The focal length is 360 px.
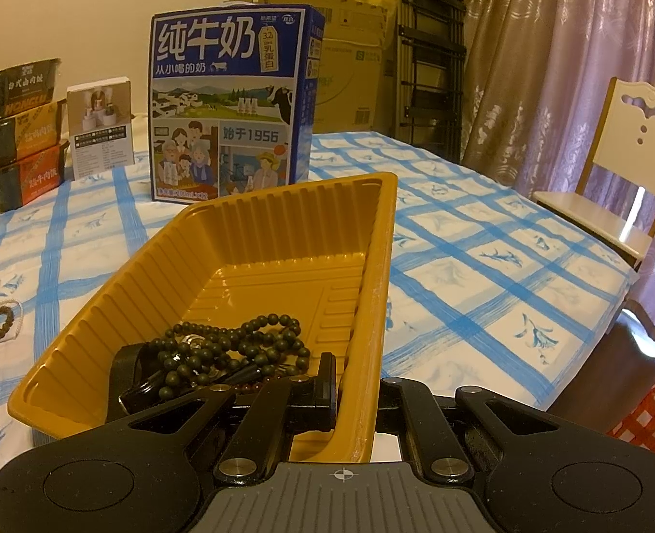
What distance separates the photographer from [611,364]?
0.968m

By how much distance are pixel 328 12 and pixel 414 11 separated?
81.4 cm

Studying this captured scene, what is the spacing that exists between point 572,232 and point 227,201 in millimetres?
589

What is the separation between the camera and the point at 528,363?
0.275 m

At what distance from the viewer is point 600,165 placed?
3.397 ft

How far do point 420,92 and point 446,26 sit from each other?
1.425 ft

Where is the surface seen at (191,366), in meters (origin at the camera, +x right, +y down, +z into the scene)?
(-0.074, 0.054, 0.181)

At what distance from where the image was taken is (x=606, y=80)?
0.957 meters

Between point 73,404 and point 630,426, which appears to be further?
point 630,426

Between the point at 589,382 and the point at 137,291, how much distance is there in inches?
48.73

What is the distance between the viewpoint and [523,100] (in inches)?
52.85

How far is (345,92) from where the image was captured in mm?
919

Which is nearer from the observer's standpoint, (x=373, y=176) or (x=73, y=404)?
(x=73, y=404)

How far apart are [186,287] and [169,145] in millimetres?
254

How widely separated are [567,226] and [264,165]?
0.561 m

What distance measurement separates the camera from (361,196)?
30.4cm

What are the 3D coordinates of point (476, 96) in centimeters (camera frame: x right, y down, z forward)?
(73.2, -85.9, 155.8)

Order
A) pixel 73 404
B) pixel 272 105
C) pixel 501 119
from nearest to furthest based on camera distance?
pixel 73 404
pixel 272 105
pixel 501 119

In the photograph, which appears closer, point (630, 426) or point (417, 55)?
point (630, 426)

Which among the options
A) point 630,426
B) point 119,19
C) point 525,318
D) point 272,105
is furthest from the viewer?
point 119,19

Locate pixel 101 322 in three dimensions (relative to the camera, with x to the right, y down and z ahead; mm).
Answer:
(-143, 34, 194)

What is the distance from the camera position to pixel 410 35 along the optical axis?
1296 mm

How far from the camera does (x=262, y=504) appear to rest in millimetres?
47
